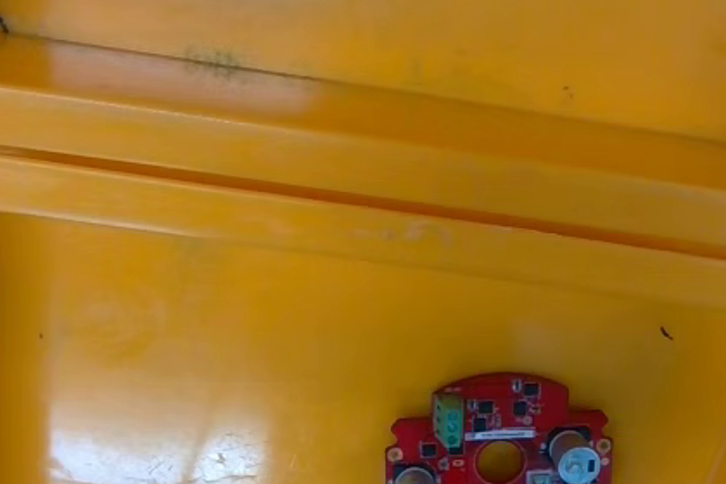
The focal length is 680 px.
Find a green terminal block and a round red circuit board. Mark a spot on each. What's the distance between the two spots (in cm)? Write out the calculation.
Green terminal block: at (448, 420), depth ≈ 26.1 cm
Round red circuit board: at (490, 471), depth ≈ 27.6 cm
Offset in the image plane ≈ 3.1 cm
Depth offset = 27.6 − 26.1 = 1.5 cm
Distance = √(offset in the image plane² + depth offset²) = √(3.1² + 1.5²) = 3.4 cm
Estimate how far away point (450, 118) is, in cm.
21.2
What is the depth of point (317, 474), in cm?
28.0
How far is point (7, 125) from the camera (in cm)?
16.6
